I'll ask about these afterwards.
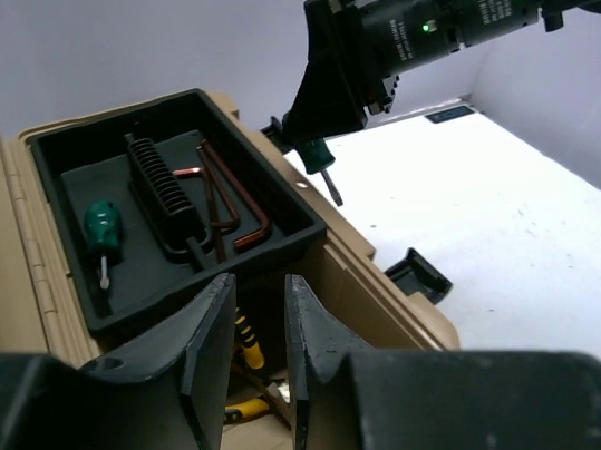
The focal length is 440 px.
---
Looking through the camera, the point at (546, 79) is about 825 mm away.
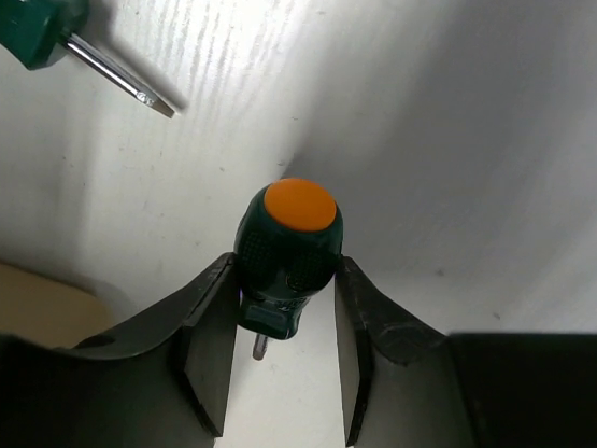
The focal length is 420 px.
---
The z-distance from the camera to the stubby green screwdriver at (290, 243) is 122 mm.
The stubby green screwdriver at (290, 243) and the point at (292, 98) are 51 mm apart.
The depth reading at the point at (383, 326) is 84 mm.
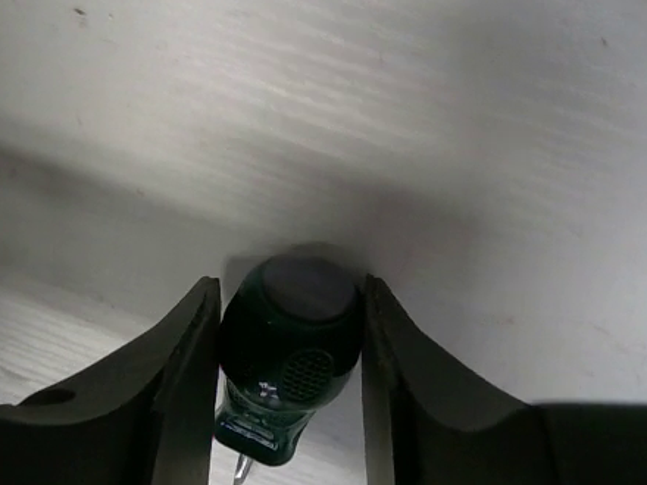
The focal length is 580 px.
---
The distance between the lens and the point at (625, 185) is 123 mm.
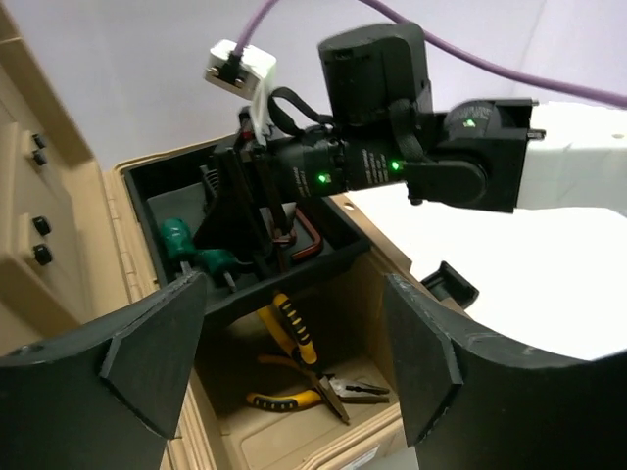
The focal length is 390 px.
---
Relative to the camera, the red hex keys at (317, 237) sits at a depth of 447 mm.
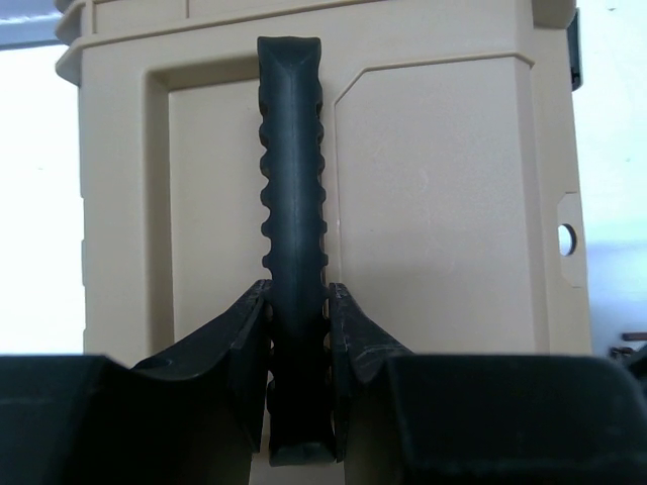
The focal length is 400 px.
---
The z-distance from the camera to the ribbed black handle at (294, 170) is 124 mm.
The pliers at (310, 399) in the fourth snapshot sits 434 mm from the camera.
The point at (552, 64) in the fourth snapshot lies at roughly 785 mm from the camera.
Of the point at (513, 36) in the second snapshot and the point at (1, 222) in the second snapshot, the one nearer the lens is the point at (513, 36) in the second snapshot.
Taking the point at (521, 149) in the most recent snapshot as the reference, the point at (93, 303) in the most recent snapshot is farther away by 28 mm.
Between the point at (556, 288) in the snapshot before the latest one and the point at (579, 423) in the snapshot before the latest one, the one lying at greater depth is the point at (556, 288) in the snapshot before the latest one.
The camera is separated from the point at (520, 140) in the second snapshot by 138 mm.
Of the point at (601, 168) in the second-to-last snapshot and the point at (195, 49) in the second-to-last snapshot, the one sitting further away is the point at (195, 49) in the second-to-last snapshot.
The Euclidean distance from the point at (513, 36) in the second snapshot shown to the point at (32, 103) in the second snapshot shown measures 164 mm.
